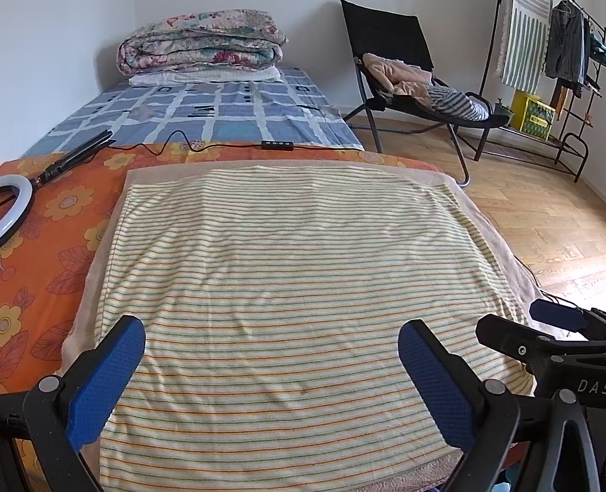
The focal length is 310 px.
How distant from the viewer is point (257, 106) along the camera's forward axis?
890 mm

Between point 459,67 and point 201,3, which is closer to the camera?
point 201,3

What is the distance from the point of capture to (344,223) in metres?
0.440

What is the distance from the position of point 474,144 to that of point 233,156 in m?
1.822

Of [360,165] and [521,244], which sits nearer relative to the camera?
[360,165]

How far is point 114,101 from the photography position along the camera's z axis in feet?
2.977

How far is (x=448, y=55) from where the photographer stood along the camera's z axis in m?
1.583

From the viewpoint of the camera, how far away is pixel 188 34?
0.966 meters

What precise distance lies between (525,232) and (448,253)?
3.449 ft

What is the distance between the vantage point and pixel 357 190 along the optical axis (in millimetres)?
506

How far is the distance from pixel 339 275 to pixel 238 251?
126 mm

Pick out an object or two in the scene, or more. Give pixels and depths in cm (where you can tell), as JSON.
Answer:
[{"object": "folded quilt", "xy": [204, 42], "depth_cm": 101.5}, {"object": "clothes rack", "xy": [556, 49]}, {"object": "black chair", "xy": [390, 34], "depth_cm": 137.9}, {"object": "yellow striped towel", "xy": [283, 277], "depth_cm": 35.1}]

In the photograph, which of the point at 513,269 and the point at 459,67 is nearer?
the point at 513,269

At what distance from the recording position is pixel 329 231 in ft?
1.378

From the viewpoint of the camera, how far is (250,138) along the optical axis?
2.293ft

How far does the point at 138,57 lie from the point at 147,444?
1352 millimetres

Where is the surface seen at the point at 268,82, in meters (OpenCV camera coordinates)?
(-0.137, -0.713, 1.191)

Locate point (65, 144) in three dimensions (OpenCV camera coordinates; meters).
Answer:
(-0.646, -0.276, 0.618)
